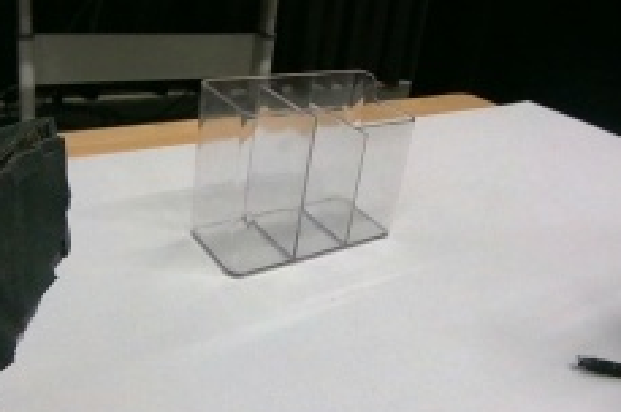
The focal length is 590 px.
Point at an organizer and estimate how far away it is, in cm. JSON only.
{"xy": [305, 142], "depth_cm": 33.0}
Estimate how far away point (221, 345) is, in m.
0.286
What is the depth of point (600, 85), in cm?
139.7
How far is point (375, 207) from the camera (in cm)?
38.8
